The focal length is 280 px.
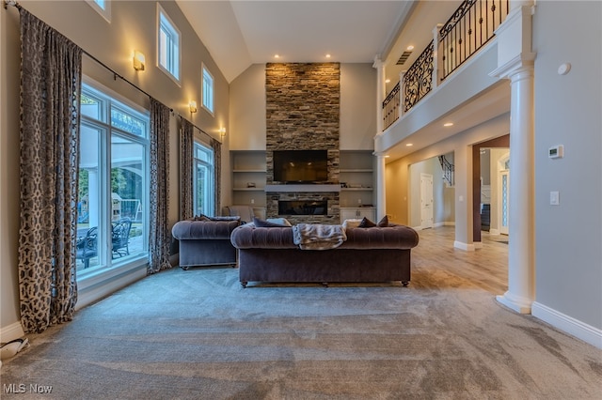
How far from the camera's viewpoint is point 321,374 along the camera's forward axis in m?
1.77

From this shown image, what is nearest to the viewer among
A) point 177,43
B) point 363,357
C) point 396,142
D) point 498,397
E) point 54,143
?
point 498,397

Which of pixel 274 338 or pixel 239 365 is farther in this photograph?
pixel 274 338

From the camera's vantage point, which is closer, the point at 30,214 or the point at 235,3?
the point at 30,214

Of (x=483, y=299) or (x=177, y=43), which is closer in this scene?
(x=483, y=299)

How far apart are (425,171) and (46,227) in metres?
11.3

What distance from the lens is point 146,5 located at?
3963 millimetres

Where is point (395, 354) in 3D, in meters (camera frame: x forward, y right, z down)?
(1.99, 0.68, 1.11)

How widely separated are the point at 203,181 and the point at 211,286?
3.97m

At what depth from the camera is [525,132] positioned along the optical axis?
2.71 meters

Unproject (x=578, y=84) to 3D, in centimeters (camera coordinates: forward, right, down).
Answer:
(225, 225, -94)

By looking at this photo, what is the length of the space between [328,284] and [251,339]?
159 cm

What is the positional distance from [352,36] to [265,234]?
5.99m

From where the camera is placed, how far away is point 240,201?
29.2 ft

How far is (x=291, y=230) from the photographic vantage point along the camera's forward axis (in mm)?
3430

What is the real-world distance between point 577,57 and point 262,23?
5861mm

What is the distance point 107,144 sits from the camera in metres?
3.44

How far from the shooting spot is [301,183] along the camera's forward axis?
8500mm

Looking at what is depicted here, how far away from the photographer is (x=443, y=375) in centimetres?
175

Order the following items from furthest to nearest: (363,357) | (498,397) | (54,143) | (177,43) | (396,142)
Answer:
(396,142), (177,43), (54,143), (363,357), (498,397)

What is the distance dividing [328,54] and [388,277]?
6.86 meters

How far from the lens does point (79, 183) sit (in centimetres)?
295

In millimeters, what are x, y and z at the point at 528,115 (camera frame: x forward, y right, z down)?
(2699, 2213, -820)
